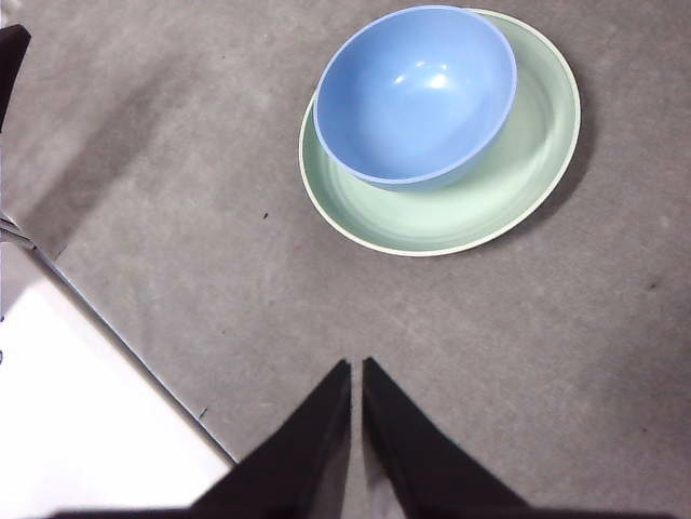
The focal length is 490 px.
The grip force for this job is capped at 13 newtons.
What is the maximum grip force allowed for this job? 13 newtons
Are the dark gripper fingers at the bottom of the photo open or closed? The gripper is almost closed, with only a narrow gap between its fingers.
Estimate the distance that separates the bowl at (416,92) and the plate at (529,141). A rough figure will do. About 0.09 metres.
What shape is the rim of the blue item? Its rim is round.
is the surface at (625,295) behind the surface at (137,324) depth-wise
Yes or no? No.
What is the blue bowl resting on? The blue bowl is resting on a pale green plate.
